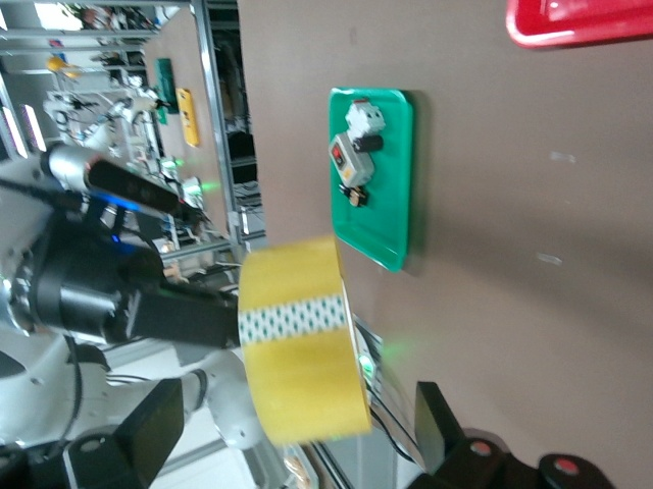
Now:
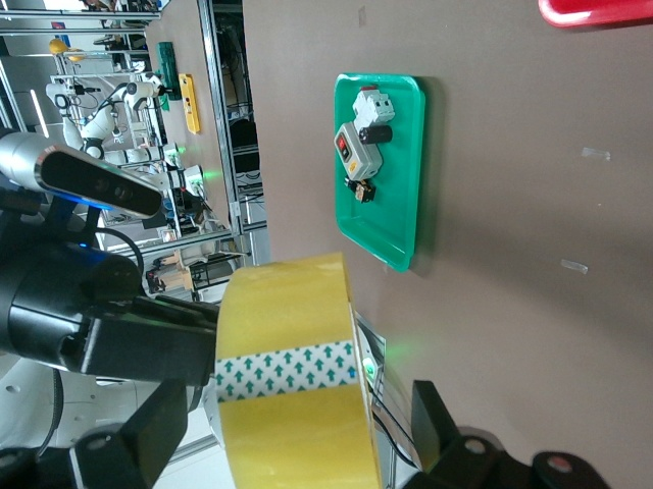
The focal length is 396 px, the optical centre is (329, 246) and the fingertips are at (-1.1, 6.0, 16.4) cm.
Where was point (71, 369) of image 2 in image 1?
[110, 341]
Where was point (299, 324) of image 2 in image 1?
[301, 284]
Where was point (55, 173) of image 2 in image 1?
[98, 176]
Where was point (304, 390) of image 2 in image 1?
[306, 334]
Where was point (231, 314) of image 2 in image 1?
[249, 281]
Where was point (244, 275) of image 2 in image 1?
[257, 255]
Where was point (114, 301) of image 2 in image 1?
[145, 283]
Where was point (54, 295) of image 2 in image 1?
[97, 279]
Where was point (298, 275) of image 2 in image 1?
[300, 252]
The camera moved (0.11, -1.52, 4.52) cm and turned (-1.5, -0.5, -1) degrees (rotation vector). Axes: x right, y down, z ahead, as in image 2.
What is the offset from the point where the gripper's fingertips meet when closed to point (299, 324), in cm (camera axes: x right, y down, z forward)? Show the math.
Same point in image 1: (301, 284)
Lens distortion: small
Without the rotation = (301, 284) rotated by (1.5, 0.5, 1) degrees = (304, 273)
Parallax in y = 273 - 324 = -51 px
Pixels from centre = 273 - 246 = 27 px
Depth = (focal length * move down - pixels from centre * move ahead) / parallax = (396 * (-1.52) - 27 * 4.52) / (-51) = (-601.92 - 122.04) / (-51) = -723.96 / (-51) = 14.2 cm
Right of the camera = (x - centre x) * depth / focal length = (299 - 329) * 14.2 / 396 = -1.1 cm
Down from the camera = (y - centre y) * depth / focal length = (324 - 246) * 14.2 / 396 = 2.8 cm
From the fingertips = (right, down, depth) - fingertips = (-1.1, 2.8, 14.2) - (-1.1, 6.0, 16.4) = (0.0, -3.2, -2.2) cm
Would closing now pinch that exact spot? no
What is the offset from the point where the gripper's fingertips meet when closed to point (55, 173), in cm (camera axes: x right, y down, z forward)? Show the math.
Same point in image 1: (98, 176)
Lens distortion: small
Without the rotation = (98, 176) rotated by (1.5, 0.5, 1) degrees = (103, 162)
Parallax in x = 103 - 55 = 48 px
Pixels from centre = 103 - 329 = -226 px
Depth = (focal length * move right - pixels from centre * move ahead) / parallax = (396 * 0.11 - (-226) * 4.52) / 48 = (43.56 - (-1021.52)) / 48 = 1065.08 / 48 = 22.2 cm
Right of the camera: about -15.6 cm
Down from the camera: about -4.1 cm
From the fingertips = (right, down, depth) - fingertips = (-15.6, -4.1, 22.2) - (-1.1, 6.0, 16.4) = (-14.5, -10.1, 5.8) cm
Would closing now pinch that exact spot? no
